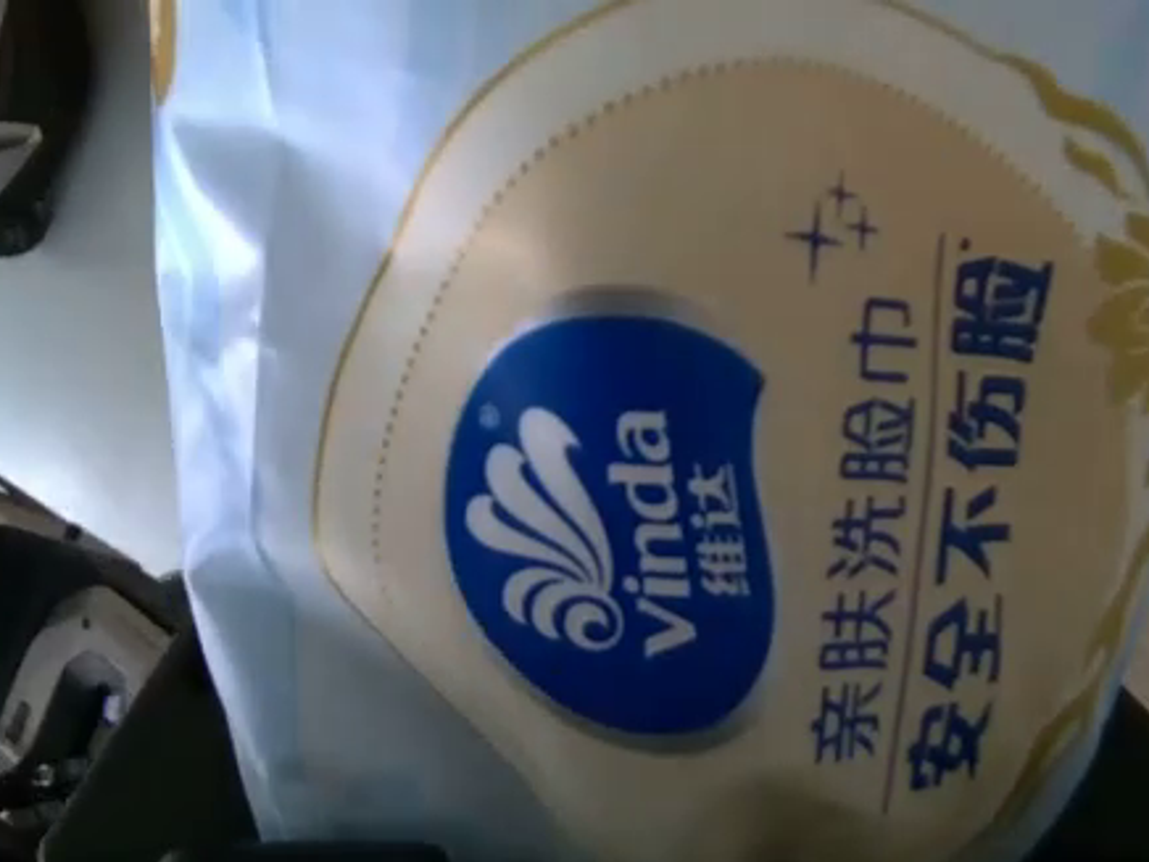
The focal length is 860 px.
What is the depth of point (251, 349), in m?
0.067
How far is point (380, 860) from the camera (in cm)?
6.8
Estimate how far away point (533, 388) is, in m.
0.061
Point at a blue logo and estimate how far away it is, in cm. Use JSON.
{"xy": [604, 539], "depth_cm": 6.3}
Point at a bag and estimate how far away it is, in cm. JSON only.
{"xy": [710, 307], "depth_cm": 5.9}
